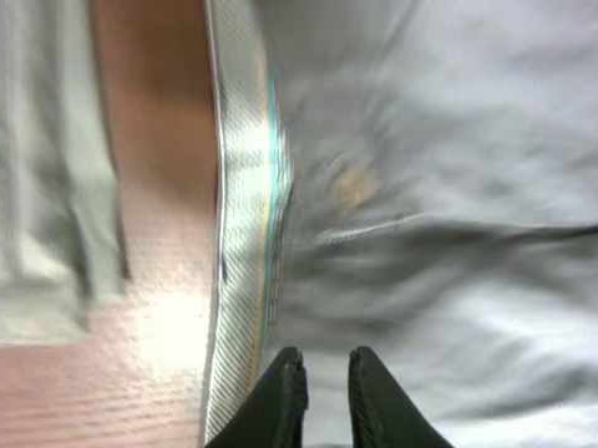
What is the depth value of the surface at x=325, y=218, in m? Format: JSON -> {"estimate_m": 0.183}
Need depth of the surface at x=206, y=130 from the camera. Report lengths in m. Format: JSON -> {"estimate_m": 0.164}
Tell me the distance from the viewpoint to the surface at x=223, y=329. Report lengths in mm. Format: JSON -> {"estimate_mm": 182}
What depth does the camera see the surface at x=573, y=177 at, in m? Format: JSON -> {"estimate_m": 0.200}
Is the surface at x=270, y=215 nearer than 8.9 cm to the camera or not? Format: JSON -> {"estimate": false}
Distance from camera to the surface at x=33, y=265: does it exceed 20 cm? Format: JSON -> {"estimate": false}
